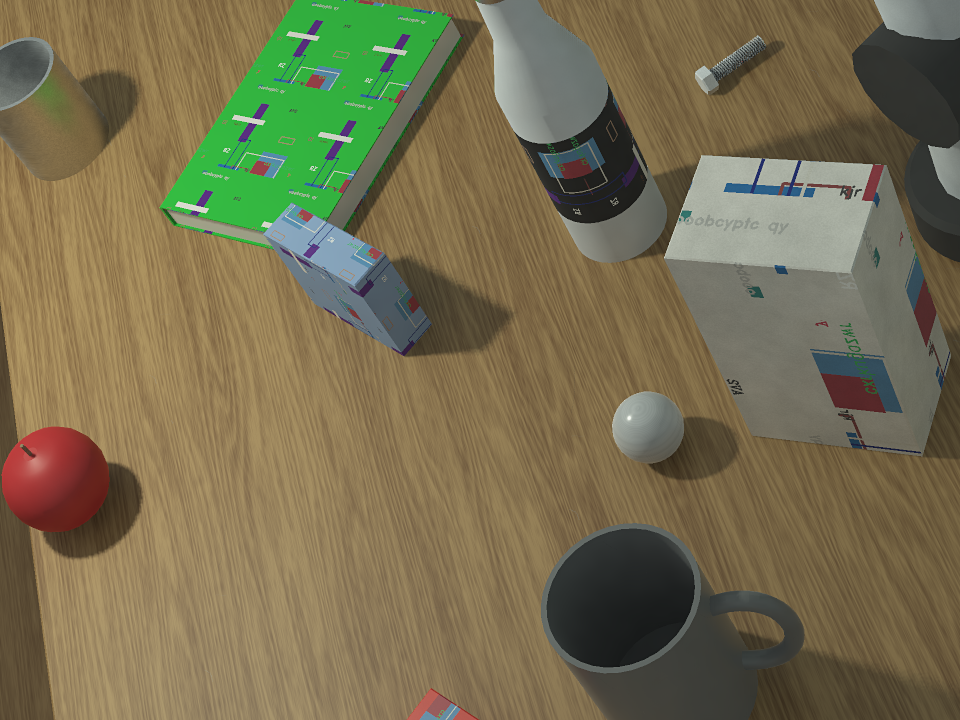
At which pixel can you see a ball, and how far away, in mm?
(648, 427), 1135 mm

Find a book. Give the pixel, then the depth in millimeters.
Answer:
(313, 117), 1395 millimeters

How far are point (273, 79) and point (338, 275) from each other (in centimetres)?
25.5

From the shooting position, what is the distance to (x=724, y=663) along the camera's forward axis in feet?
3.34

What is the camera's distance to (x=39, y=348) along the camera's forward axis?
1398 mm

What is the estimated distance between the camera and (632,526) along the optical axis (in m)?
1.02

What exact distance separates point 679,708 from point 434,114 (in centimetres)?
51.6

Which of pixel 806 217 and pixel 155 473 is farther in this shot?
pixel 155 473

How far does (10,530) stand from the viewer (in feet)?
8.01

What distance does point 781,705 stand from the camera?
1.05m

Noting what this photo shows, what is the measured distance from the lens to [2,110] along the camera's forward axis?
1429 mm

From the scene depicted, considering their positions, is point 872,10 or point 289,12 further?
point 289,12

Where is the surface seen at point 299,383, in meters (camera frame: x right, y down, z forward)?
(-0.112, 0.015, 1.295)

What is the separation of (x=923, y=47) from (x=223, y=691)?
52.4cm

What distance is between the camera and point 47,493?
1.25 m

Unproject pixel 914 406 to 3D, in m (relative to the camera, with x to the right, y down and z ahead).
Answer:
(0.226, 0.024, 1.083)

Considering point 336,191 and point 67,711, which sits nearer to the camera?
point 67,711

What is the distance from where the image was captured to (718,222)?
1.02 meters

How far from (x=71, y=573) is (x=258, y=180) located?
0.29m
